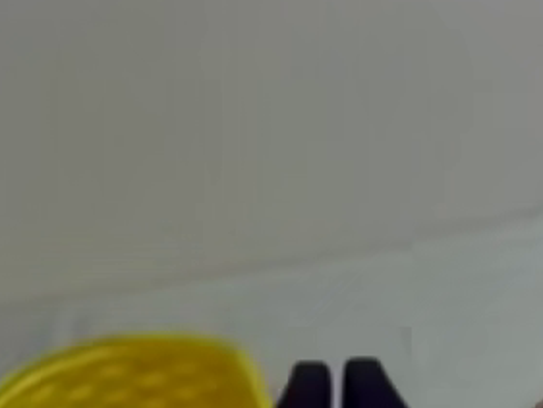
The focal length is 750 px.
<question>Which of the point at [136, 16] and the basket at [116, 354] is at the front, depth-wise?</question>
<answer>The basket at [116, 354].</answer>
<question>From where this photo was taken, how far away is the point at [377, 354]?</question>
<answer>I'd estimate 62.7 centimeters.</answer>
<question>What's the z-distance of the point at [215, 138] from the camera?</question>
<answer>68.2 centimeters.</answer>
<question>Which has the larger distance to the camera, the point at [225, 269] or the point at [118, 70]?</question>
<answer>The point at [225, 269], by depth.</answer>
<question>Is the separation between the point at [505, 68] and the camera under 200 centimeters?</question>
<answer>yes</answer>
<question>Give me the depth of the point at [484, 157].</question>
<answer>71.5 centimeters.</answer>
<question>Straight-line distance, the point at [215, 138] to the basket at [116, 354]?</question>
<answer>It comes to 25.0 centimeters.</answer>
